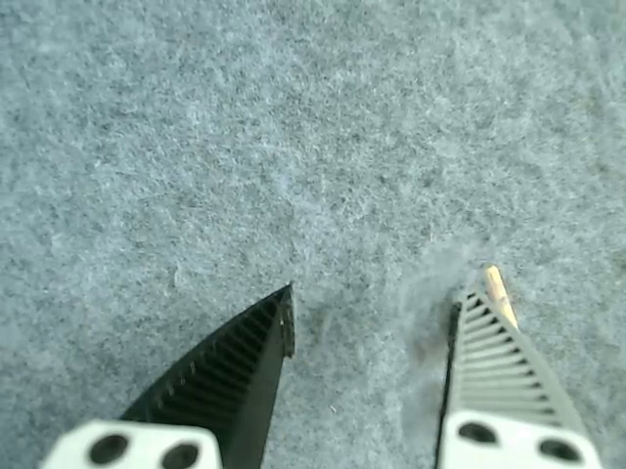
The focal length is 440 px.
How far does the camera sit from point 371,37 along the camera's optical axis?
0.451 ft

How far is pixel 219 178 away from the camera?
0.474ft

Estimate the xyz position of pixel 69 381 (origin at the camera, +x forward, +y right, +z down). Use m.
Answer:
(0.157, -0.086, 0.052)

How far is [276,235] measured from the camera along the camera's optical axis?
0.488 ft

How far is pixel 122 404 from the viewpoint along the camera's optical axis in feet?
0.52

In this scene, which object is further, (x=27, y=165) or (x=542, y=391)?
(x=27, y=165)

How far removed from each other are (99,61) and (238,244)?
0.07m

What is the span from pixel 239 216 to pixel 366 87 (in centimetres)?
5.9

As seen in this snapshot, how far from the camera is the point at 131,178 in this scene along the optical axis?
5.65 inches

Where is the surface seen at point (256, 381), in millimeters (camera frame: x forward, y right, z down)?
(97, -12, 32)

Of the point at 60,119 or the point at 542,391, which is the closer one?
the point at 542,391

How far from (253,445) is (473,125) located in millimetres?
114

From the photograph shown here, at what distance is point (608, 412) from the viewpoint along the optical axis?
166 mm

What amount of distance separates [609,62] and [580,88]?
0.041 ft

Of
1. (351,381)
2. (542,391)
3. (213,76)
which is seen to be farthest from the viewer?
(351,381)

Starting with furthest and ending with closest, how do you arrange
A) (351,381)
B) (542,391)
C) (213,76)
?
(351,381), (213,76), (542,391)

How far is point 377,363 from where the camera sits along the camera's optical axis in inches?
6.25

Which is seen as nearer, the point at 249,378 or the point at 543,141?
the point at 249,378

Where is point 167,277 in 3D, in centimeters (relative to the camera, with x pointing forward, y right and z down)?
(15.0, -4.9, 1.5)

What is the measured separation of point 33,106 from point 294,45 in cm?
8.4

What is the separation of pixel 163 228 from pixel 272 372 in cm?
6.5

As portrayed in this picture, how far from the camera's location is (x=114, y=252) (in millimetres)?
148

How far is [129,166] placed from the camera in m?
0.14
